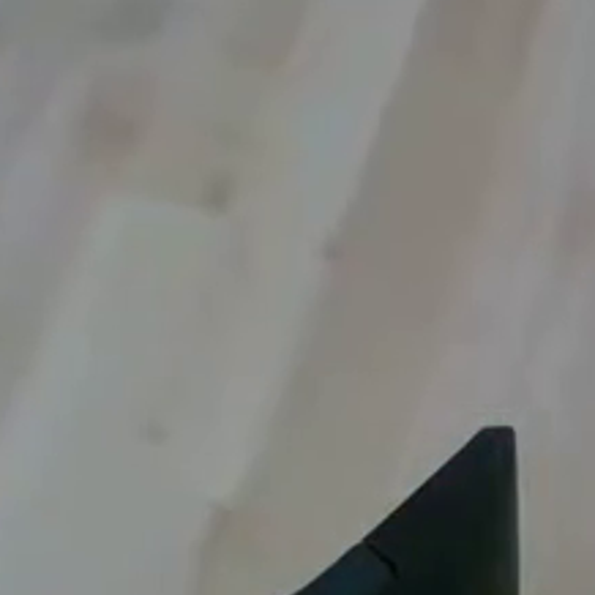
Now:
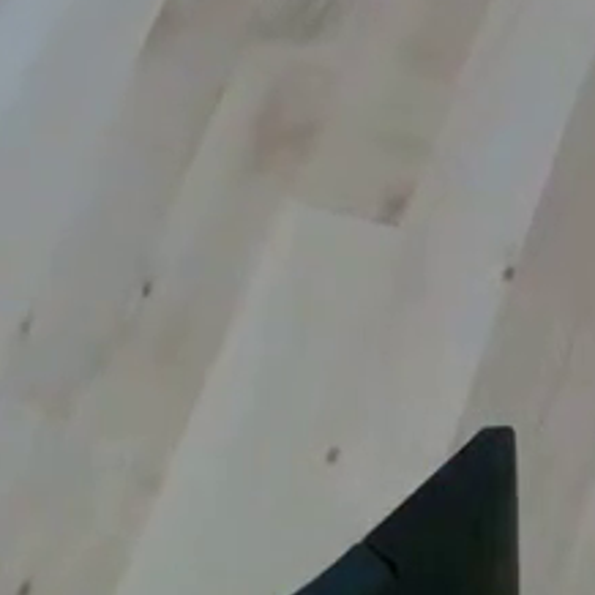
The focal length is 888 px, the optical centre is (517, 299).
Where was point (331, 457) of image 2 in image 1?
[151, 442]
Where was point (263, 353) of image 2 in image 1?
[84, 341]
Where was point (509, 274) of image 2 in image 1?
[329, 258]
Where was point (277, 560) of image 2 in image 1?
[94, 541]
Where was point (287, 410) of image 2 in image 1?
[108, 395]
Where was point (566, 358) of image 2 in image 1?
[378, 333]
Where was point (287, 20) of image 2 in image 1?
[115, 21]
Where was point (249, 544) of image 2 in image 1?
[67, 527]
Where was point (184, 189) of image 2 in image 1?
[8, 185]
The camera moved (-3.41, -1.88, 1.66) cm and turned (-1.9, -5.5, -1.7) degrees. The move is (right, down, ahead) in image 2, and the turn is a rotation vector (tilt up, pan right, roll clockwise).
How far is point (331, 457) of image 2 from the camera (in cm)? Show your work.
Same point in image 1: (151, 442)
Lens distortion: small
With the camera's turn undone = (151, 442) rotated by (1.9, 5.5, 1.7) degrees = (245, 398)
Disparity in x = 245 - 331 = -86 px
Pixels from centre = 245 - 517 = -272 px
Depth = (focal length * move right - pixels from centre * move ahead) / disparity = (888 * (-3.41) - (-272) * 1.66) / (-86) = (-3028.08 - (-451.52)) / (-86) = -2576.56 / (-86) = 30.0 cm
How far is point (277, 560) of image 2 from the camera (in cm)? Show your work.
Same point in image 1: (94, 541)
Lens distortion: small
With the camera's turn undone = (94, 541) rotated by (1.9, 5.5, 1.7) degrees = (191, 490)
Disparity in x = 191 - 277 = -86 px
Pixels from centre = 191 - 517 = -326 px
Depth = (focal length * move right - pixels from centre * move ahead) / disparity = (888 * (-3.41) - (-326) * 1.66) / (-86) = (-3028.08 - (-541.16)) / (-86) = -2486.92 / (-86) = 28.9 cm
